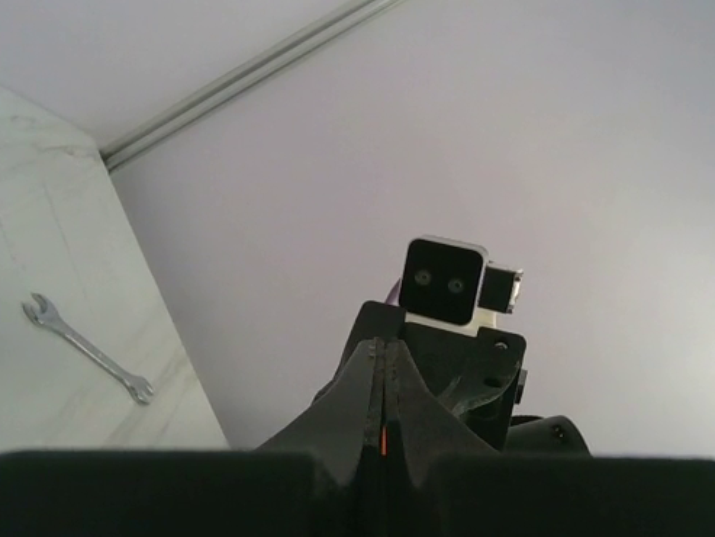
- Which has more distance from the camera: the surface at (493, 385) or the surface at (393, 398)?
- The surface at (493, 385) lies farther out.
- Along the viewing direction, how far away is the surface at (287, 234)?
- I'd estimate 853 mm.
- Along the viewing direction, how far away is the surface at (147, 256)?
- Estimated at 872 mm.
